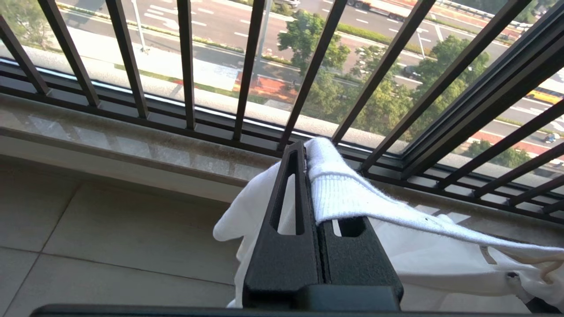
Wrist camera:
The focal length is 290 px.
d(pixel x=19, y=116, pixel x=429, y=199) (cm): 71.6
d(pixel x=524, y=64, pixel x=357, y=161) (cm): 27.0
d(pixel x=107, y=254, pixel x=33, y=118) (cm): 24.8
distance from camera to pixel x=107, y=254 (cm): 47.5
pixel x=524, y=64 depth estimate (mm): 347
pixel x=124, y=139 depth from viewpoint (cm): 46.6
